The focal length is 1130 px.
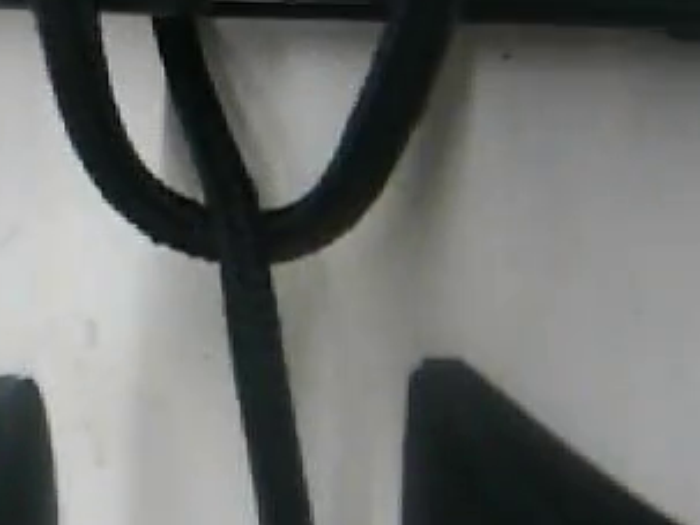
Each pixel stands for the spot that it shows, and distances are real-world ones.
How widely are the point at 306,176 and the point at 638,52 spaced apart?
52mm

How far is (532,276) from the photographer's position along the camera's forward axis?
176 millimetres

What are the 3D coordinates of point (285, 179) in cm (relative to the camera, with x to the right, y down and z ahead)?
(-1.0, -1.3, 17.5)

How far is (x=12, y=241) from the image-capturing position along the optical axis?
0.18m

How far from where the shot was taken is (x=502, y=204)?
175 mm

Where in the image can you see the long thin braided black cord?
[269, 463]

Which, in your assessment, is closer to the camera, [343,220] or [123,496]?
[343,220]

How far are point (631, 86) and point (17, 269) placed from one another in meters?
0.10

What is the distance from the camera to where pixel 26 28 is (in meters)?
0.18

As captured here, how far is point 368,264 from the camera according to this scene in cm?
17.7

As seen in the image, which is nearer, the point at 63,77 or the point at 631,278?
the point at 63,77

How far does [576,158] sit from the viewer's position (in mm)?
174

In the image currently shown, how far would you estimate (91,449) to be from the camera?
18.3 cm

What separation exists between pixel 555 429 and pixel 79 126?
0.09 meters

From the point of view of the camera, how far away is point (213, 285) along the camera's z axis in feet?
0.59

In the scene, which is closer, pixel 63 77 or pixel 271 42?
pixel 63 77

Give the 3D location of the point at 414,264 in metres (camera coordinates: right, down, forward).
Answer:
(0.010, 0.000, 0.177)

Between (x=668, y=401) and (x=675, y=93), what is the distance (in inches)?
1.77
